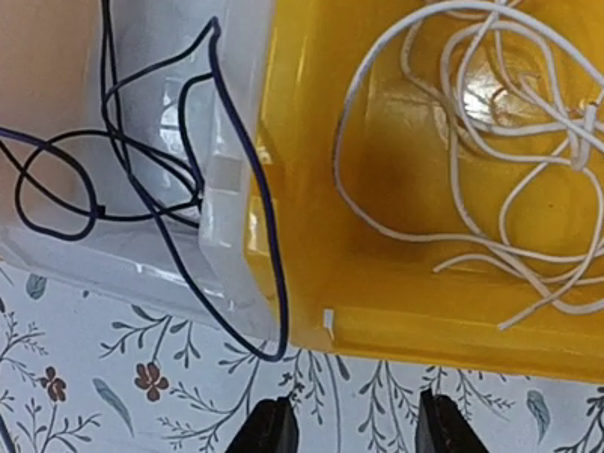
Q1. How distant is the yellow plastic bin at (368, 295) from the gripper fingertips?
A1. roughly 5.3 cm

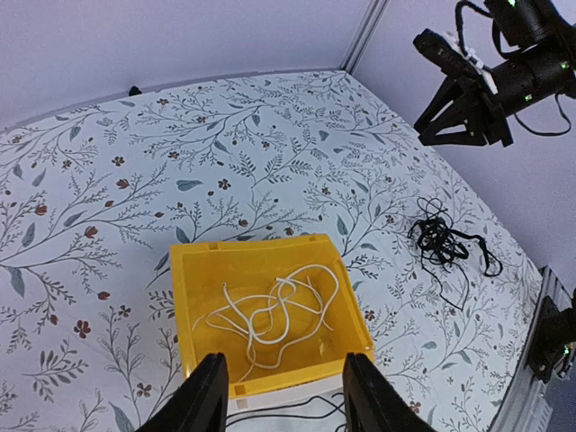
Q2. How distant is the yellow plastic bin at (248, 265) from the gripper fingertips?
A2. roughly 17.0 cm

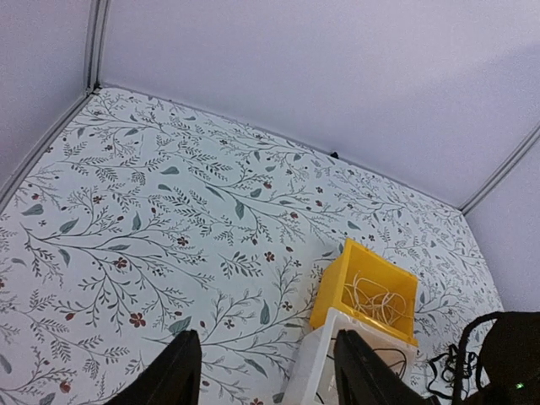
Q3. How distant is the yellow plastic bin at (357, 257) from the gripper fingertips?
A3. roughly 32.7 cm

